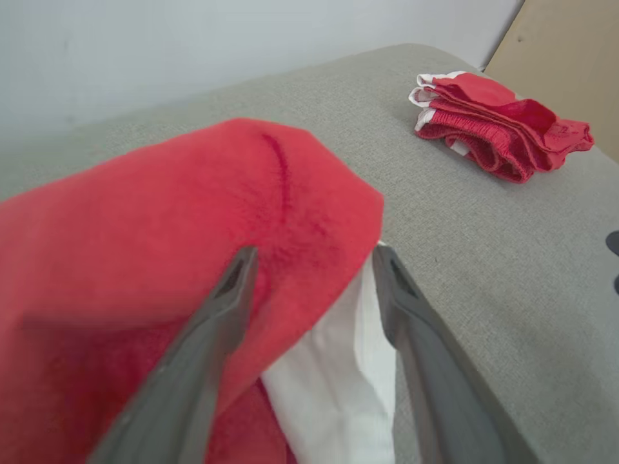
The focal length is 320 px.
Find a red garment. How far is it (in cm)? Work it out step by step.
Pixel: (520, 139)
Opposite edges: (413, 90), (564, 160)
Span in pixels = sqrt((564 - 413)^2 + (160 - 90)^2) = 166 px
Physical span: about 14.5 cm
Depth = focal length * physical span / span in pixels = 320 * 14.5 / 166 = 28.0 cm
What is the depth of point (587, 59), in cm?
88.5
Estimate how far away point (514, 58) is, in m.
1.02
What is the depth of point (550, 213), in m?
0.29
